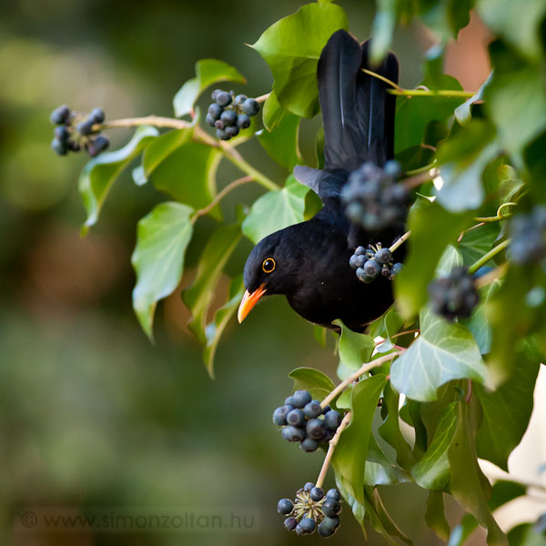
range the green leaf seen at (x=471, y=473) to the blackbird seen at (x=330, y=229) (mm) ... 236
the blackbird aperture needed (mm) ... 77
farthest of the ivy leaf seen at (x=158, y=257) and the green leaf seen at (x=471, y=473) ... ivy leaf
